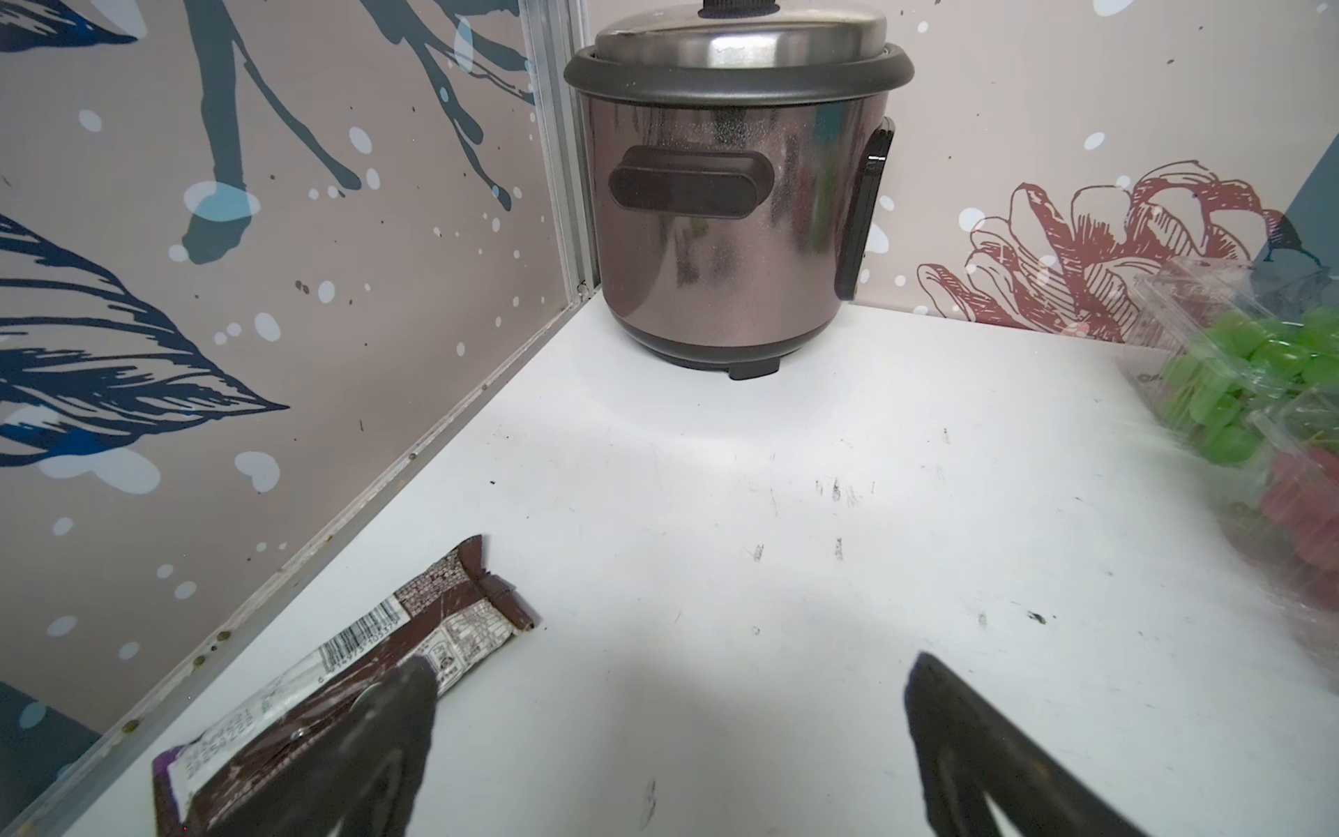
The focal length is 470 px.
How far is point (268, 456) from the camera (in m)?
0.273
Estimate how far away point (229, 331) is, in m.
0.245
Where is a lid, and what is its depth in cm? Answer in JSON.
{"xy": [722, 33], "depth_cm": 22.0}
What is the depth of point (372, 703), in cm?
7.9
